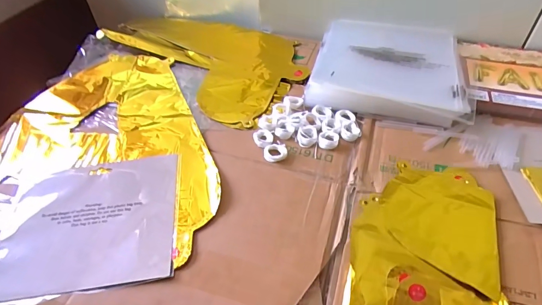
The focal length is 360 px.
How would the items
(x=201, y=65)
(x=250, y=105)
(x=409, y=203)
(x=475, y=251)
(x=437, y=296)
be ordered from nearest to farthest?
(x=437, y=296) → (x=475, y=251) → (x=409, y=203) → (x=250, y=105) → (x=201, y=65)

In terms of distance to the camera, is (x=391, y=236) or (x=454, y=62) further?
(x=454, y=62)

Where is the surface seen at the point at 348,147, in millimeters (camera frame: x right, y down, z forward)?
(104, -7, 479)

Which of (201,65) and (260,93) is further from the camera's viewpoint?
(201,65)

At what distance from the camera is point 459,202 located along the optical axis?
401 millimetres

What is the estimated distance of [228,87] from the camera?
22.24 inches

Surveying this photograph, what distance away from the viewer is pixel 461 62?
1.868 ft

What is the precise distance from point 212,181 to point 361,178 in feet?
0.593

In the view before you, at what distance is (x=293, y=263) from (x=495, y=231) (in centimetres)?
21.7

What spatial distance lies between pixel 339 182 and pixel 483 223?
6.23 inches

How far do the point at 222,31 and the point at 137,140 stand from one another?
1.070ft

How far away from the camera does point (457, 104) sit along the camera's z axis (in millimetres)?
483

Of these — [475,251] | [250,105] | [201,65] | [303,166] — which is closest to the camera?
[475,251]

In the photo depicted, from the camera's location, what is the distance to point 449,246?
14.63 inches

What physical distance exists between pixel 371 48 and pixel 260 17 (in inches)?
9.21

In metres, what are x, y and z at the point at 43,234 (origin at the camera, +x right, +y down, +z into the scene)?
(-0.261, 0.095, 0.412)

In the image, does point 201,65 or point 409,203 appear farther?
point 201,65

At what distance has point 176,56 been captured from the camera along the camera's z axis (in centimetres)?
64.8

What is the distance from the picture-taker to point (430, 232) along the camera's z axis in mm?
384

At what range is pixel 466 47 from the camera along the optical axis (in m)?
0.603

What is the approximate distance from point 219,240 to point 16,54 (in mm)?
783

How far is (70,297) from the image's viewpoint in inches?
14.02

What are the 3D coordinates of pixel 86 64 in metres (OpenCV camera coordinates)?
(-0.334, -0.159, 0.646)
